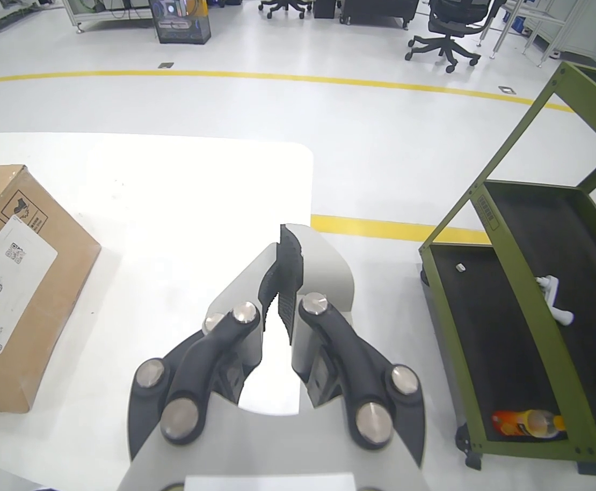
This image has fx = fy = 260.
Input: Work out how far the point at (461,445) is from the point at (113,8).
Options: 880 cm | 195 cm | 1871 cm | 414 cm
Output: 414 cm
Input: Work out how far the point at (58,467) is from the point at (508,310).
Options: 29 cm | 59 cm | 15 cm | 118 cm
Output: 118 cm
Input: Work out how far the point at (47,360) is from the point at (252,128).
Options: 156 cm | 95 cm | 58 cm | 257 cm
Output: 156 cm
Input: How far away does the point at (252,128) sit from the point where this was shot?
Options: 159 cm | 98 cm
Output: 159 cm
Input: Figure out whether the point at (113,8) or the point at (508,310) is nearer the camera.
Options: the point at (113,8) | the point at (508,310)
Output: the point at (508,310)
